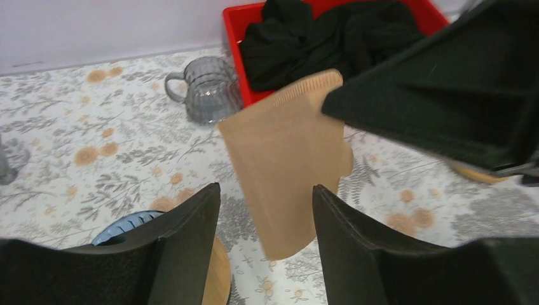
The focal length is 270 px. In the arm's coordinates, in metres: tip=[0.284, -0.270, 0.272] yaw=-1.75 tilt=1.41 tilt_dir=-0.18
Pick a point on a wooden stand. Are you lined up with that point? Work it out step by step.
Wooden stand: at (219, 276)
Going straight down, the gripper lands at: (267, 204)
Offset right in the image ≈ -0.044 m
Offset up in the image ≈ -0.029 m
Image right, in the arm's axes = (cos(yaw), sin(yaw)) = (cos(-1.75), sin(-1.75)) = (-0.178, -0.984)
Image up, in the arm's axes = (-sin(yaw), cos(yaw)) = (0.984, -0.178)
Move = offset right × image right + offset up × image up = -0.044 × (-0.178, -0.984) + (-0.029) × (0.984, -0.178) = (-0.021, 0.048) m
Target = tip + move = (0.284, -0.270) + (-0.021, 0.048) = (0.263, -0.222) m
Distance to move = √((-0.021)² + 0.048²) = 0.052 m
Lined up (within 0.02 m)? 0.052 ≥ 0.02, so no
